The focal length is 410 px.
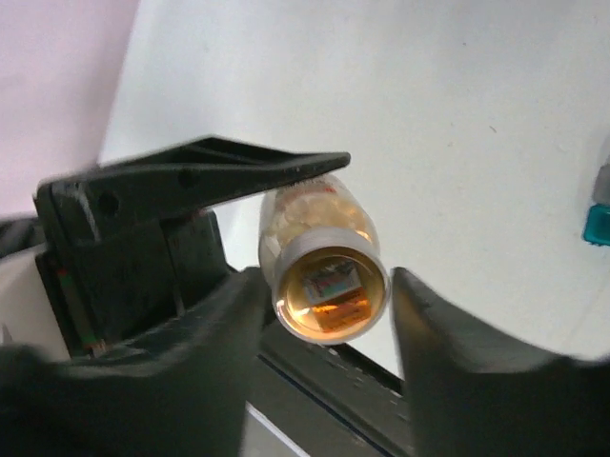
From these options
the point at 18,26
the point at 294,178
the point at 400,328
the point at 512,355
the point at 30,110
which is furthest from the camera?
the point at 30,110

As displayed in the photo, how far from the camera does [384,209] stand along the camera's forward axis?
15.59 inches

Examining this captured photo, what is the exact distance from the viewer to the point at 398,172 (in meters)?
0.388

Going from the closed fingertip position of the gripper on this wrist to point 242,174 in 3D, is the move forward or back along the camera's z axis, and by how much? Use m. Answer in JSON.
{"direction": "forward", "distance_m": 0.023}

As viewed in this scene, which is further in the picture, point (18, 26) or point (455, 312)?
point (18, 26)

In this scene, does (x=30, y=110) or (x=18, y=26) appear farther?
(x=30, y=110)

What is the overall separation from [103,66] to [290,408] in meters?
0.581

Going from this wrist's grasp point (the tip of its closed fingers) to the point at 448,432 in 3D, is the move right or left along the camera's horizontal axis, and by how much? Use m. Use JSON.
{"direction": "right", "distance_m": 0.018}

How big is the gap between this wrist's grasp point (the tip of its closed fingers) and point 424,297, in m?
0.047

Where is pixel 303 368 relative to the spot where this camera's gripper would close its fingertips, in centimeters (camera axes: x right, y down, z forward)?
(-0.9, 13.5, 29.5)

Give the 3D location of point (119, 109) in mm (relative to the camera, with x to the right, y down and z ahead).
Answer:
(-283, -182, 643)

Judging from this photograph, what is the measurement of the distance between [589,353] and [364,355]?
7.66 inches

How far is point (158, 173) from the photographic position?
15.3 centimetres

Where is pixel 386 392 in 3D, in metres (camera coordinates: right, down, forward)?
(0.079, 0.159, 0.391)

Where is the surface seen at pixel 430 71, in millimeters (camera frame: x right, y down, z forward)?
(116, -145, 372)

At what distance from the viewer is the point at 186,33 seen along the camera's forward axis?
55.9cm

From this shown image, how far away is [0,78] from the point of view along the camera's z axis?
1.868 ft

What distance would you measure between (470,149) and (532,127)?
0.051 metres

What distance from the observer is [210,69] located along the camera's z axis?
532 millimetres

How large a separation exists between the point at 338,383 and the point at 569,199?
27.5 centimetres

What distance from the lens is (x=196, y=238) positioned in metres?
0.210

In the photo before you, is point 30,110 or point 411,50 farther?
point 30,110

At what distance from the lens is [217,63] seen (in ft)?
1.722

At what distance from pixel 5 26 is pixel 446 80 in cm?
56.3

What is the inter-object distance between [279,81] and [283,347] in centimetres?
30.1

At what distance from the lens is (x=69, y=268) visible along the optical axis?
14.3cm

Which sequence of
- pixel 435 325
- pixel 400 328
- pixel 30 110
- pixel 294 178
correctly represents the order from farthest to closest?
pixel 30 110 → pixel 294 178 → pixel 400 328 → pixel 435 325
